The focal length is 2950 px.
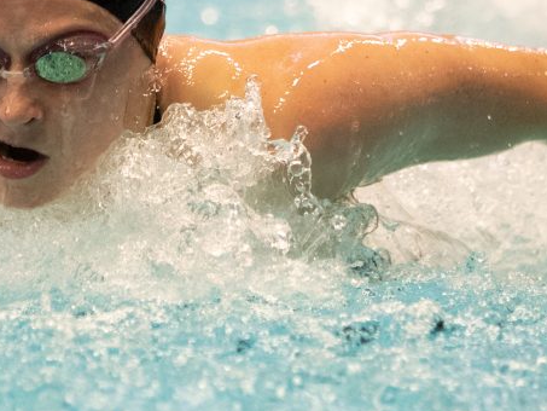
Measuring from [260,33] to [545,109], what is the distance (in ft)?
9.74

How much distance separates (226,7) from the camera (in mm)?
7763

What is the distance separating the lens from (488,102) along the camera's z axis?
14.6 ft

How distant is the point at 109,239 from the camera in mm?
4544

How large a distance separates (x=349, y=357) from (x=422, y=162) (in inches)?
19.8

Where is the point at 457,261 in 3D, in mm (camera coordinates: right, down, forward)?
(305, 93, 4922)

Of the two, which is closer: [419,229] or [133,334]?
[133,334]

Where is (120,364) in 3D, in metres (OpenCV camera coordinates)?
(-0.22, 0.22, 4.17)

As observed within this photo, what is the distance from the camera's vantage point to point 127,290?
4473mm

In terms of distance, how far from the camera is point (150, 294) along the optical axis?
14.7 ft

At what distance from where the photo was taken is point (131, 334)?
430cm

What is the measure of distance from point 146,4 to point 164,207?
1.24ft

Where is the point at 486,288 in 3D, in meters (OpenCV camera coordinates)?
(0.34, 0.13, 4.70)

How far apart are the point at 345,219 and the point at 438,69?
0.34 meters

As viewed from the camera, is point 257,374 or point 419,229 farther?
point 419,229

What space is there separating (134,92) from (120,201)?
202 millimetres

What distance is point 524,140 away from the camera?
181 inches

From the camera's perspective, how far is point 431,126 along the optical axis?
4472 millimetres

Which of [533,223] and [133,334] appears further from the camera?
[533,223]

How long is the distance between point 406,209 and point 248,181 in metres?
0.77

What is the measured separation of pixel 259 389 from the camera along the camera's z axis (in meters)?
4.07
